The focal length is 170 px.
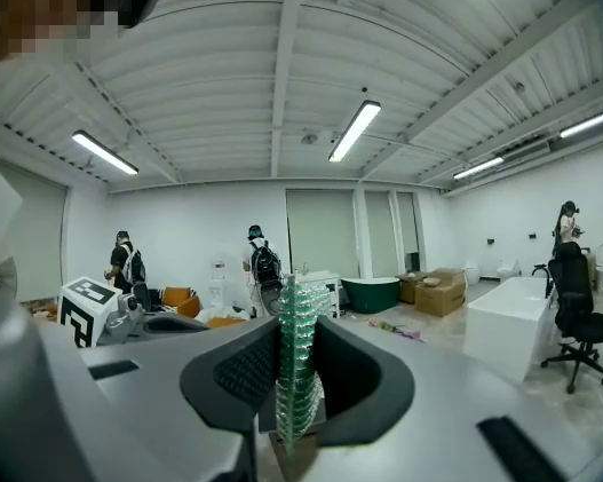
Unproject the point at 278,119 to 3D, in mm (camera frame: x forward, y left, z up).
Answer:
(1648, 260, 1340)

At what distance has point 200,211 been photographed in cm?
303.6

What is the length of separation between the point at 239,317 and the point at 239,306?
27.61 inches

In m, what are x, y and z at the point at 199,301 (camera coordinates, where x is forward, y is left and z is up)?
(2.908, 1.913, -1.156)

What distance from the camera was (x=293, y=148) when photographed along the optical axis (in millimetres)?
2545

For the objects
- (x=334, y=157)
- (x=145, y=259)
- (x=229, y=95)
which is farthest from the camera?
(x=145, y=259)

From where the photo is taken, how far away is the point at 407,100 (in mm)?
1472

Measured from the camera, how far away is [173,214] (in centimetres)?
291.2

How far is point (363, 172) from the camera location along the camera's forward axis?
3.375 metres

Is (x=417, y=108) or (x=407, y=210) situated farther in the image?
(x=407, y=210)

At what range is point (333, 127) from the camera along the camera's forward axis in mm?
2081

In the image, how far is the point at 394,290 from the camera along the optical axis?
10.063ft

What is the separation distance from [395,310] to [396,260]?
1.419m

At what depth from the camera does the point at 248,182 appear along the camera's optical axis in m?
3.262

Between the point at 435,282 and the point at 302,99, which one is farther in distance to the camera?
the point at 435,282

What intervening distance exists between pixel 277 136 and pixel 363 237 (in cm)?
262.2

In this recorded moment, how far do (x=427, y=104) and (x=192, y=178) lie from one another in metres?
3.960

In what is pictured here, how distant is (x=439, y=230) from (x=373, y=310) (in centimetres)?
320.0

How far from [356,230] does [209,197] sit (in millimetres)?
3143

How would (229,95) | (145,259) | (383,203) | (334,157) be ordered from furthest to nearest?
(383,203) > (145,259) > (334,157) > (229,95)

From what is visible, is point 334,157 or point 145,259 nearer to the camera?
point 334,157

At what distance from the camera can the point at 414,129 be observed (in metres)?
1.887

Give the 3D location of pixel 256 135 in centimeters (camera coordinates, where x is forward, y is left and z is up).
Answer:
(212.8, 63.2, 146.6)
